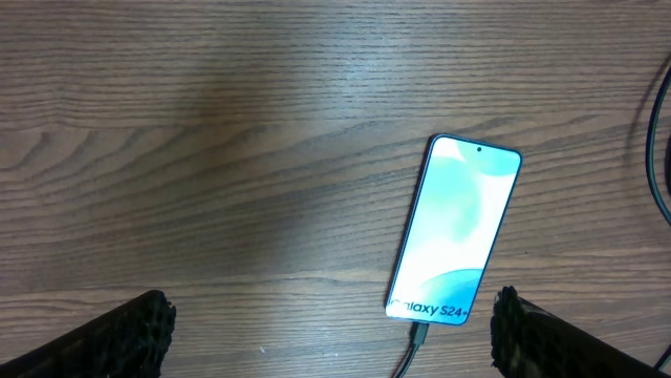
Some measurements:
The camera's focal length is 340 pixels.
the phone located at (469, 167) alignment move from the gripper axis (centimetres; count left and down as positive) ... [-10, 3]
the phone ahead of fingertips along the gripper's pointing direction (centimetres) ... 17
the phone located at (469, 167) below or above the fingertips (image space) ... above
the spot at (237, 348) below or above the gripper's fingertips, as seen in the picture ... below
